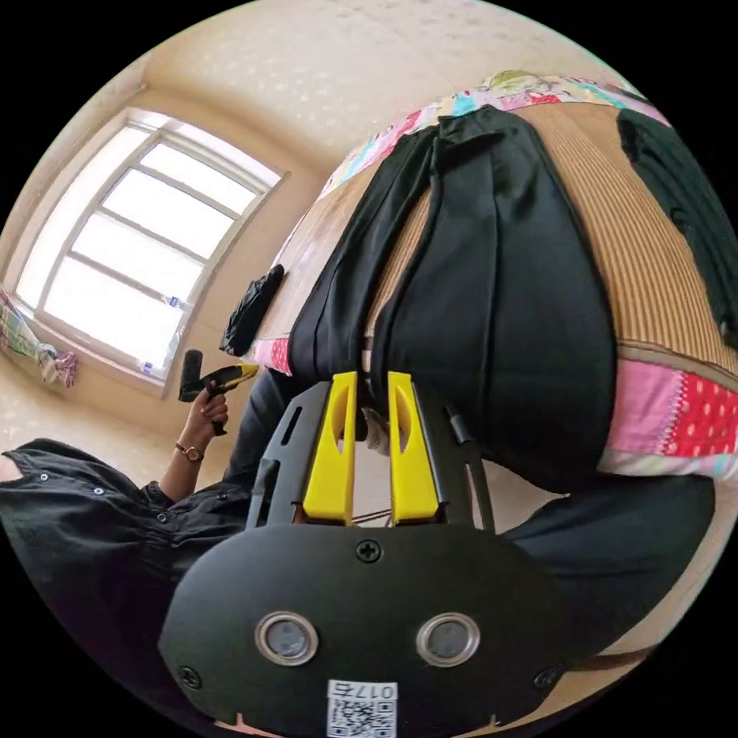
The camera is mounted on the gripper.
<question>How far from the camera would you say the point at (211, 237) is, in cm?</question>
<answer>It's about 129.5 cm away.</answer>
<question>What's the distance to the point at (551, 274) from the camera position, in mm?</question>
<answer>Approximately 154 mm.</answer>
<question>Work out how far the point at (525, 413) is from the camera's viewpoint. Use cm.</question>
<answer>15.8 cm, roughly.</answer>
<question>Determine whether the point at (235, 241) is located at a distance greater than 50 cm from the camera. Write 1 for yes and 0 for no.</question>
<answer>1</answer>
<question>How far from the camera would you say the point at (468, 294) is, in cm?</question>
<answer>Roughly 20.9 cm.</answer>
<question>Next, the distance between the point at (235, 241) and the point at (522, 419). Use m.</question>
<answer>1.847 m</answer>
